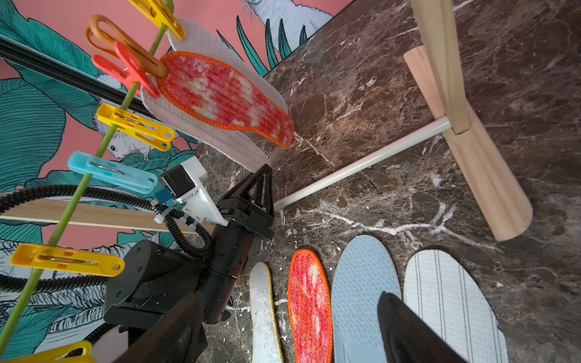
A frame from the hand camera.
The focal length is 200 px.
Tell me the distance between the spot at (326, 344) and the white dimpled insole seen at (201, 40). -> 0.385 m
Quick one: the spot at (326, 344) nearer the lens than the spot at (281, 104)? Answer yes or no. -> yes
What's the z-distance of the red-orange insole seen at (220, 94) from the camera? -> 0.249 m
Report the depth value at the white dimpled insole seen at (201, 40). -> 0.245 m
